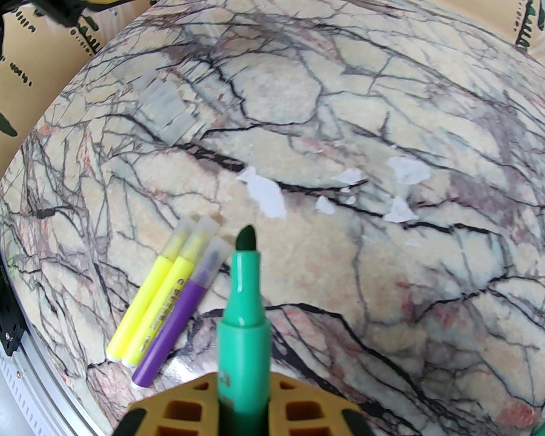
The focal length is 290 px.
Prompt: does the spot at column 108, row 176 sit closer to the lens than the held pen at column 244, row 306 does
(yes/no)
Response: No

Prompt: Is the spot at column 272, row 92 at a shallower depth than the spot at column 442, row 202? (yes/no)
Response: No

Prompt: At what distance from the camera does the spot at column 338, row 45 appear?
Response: 25.9 cm

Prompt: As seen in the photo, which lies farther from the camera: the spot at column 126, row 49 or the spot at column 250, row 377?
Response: The spot at column 126, row 49

